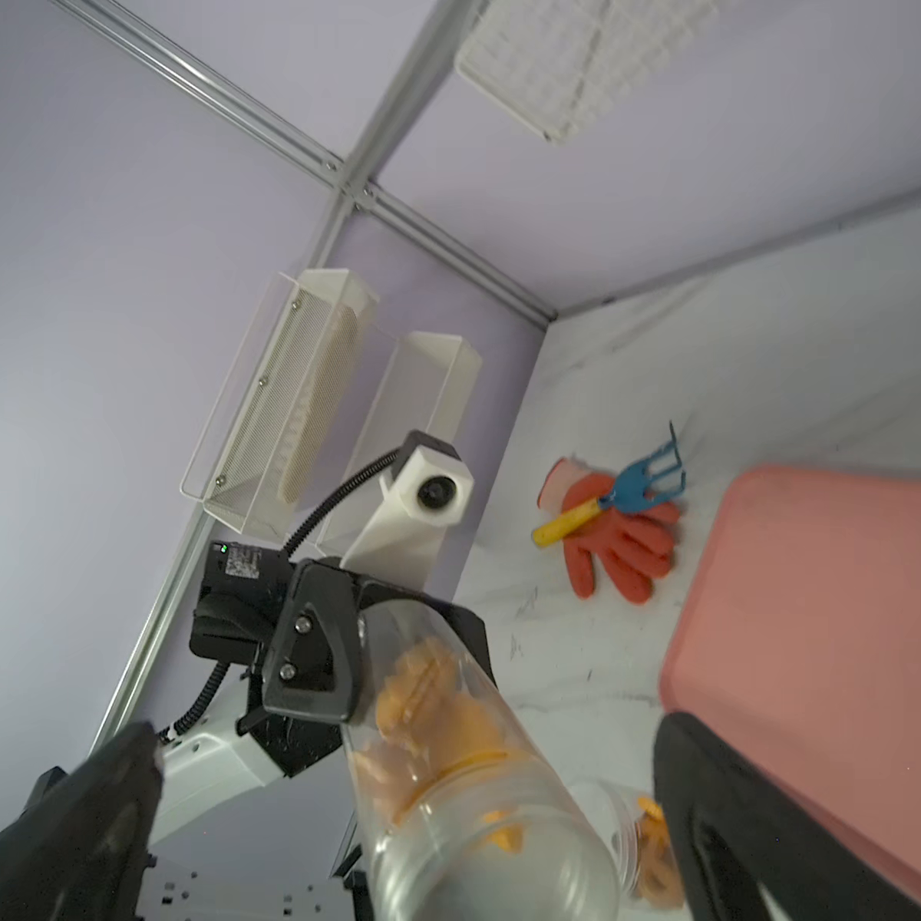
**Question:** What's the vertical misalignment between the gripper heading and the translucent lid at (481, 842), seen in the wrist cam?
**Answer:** I'd say 5 centimetres down.

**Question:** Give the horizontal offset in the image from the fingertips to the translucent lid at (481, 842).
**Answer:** My estimate is 2 centimetres to the right.

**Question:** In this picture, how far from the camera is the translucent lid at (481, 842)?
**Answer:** Estimated at 13 centimetres.

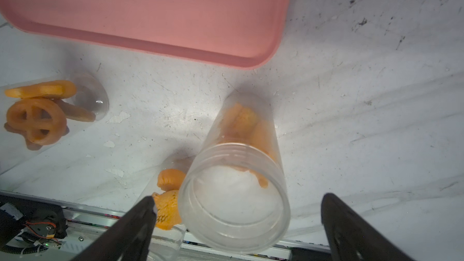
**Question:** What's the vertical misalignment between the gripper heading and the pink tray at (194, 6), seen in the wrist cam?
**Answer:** I'd say 9 centimetres up.

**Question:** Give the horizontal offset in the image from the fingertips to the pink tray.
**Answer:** My estimate is 4 centimetres to the left.

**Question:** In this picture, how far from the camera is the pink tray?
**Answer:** Estimated at 18 centimetres.

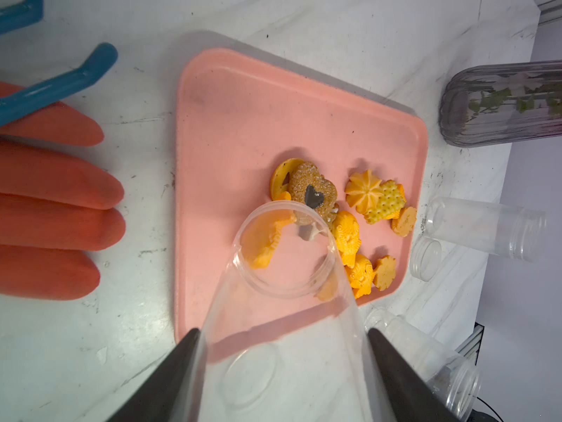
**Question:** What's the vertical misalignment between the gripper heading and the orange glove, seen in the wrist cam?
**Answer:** I'd say 4 centimetres up.

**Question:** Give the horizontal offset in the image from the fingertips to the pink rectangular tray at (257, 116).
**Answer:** My estimate is 2 centimetres to the left.

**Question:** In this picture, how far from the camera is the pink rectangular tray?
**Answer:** Estimated at 19 centimetres.

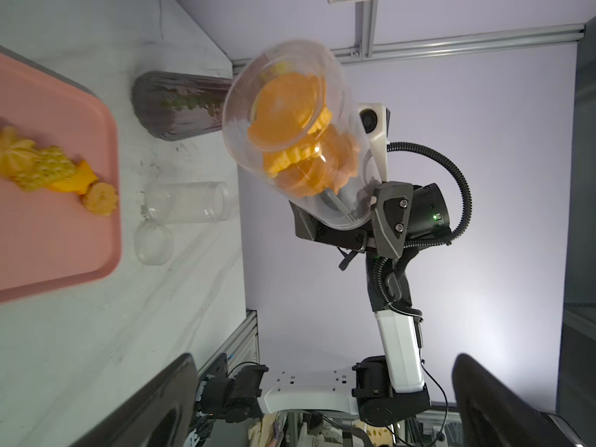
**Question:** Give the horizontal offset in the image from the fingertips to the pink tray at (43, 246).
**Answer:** My estimate is 31 centimetres to the left.

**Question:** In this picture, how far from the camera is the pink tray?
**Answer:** Estimated at 28 centimetres.

